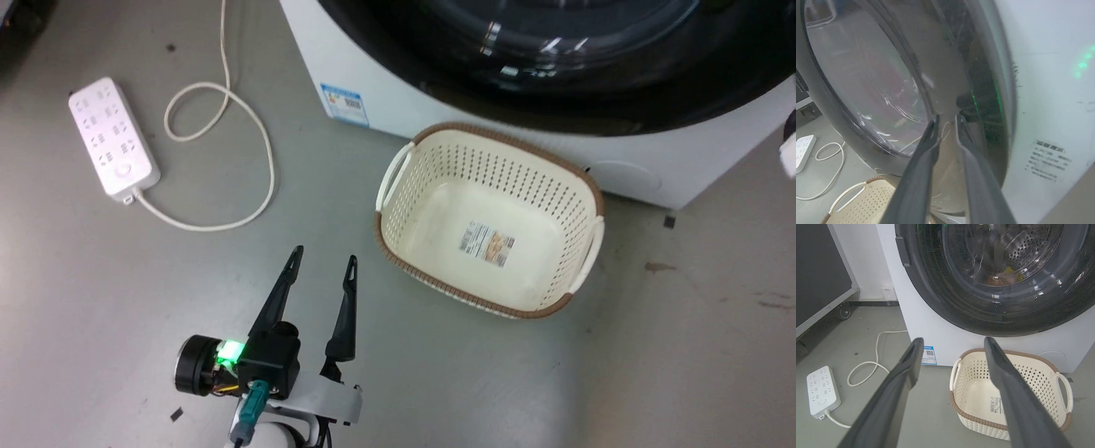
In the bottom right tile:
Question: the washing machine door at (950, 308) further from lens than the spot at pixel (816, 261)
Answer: no

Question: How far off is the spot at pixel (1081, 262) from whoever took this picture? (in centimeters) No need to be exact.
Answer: It's roughly 30 cm from the lens.

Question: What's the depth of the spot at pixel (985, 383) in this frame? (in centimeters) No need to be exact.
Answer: It's roughly 58 cm from the lens.

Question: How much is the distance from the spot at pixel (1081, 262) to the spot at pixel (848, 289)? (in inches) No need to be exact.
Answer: It comes to 49 in.

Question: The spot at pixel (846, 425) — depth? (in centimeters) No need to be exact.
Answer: Looks like 54 cm.

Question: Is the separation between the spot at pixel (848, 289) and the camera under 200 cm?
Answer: yes

